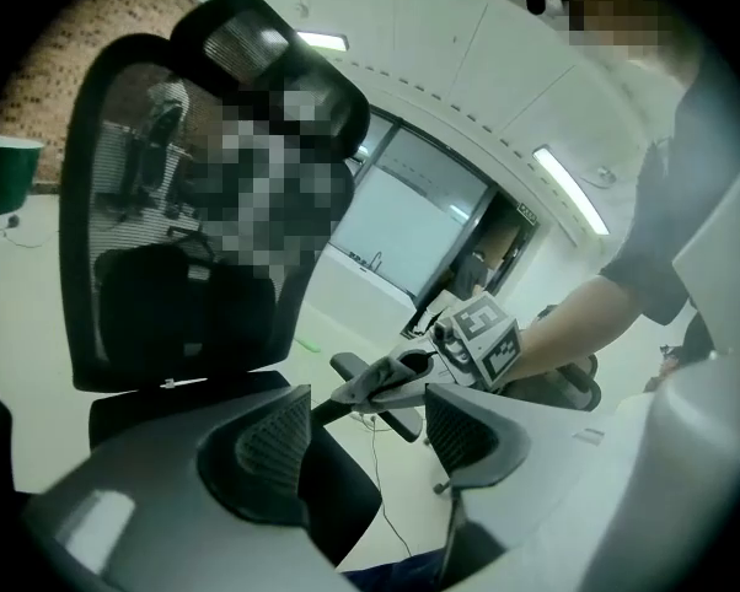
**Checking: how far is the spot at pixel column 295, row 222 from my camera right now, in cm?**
35.6 centimetres

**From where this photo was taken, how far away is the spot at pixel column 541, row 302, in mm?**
2173 millimetres

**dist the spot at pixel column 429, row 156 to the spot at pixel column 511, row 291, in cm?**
230.8 centimetres

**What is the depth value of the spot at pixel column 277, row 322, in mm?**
399 millimetres

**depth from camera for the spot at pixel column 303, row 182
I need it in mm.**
329 millimetres

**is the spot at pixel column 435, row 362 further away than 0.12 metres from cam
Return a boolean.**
True

